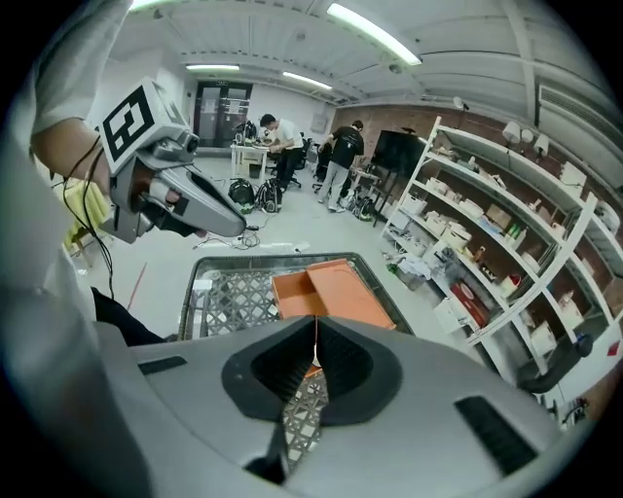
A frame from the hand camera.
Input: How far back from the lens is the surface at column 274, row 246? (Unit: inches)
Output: 61.2
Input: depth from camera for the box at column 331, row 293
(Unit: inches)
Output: 13.9
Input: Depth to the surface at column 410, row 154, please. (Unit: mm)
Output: 1975
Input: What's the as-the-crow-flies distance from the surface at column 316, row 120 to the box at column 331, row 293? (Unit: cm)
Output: 602.8
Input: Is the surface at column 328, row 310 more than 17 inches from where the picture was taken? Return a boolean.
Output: False
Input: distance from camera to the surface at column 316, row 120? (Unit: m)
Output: 4.337
